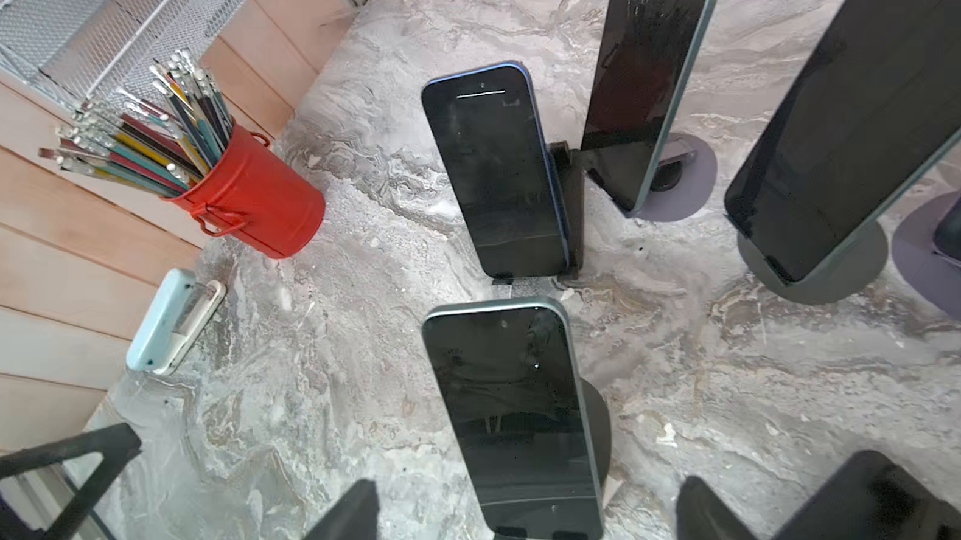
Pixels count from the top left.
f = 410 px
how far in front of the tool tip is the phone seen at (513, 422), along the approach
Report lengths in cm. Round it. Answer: 9 cm
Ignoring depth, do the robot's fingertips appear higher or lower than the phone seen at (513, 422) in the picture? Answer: lower
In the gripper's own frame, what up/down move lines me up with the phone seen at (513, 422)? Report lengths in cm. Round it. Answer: down: 7 cm
